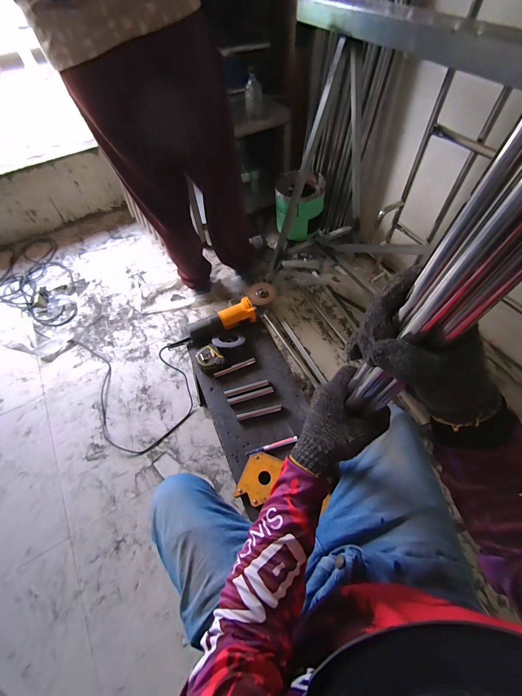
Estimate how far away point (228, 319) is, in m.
0.821
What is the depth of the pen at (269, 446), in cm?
68.8
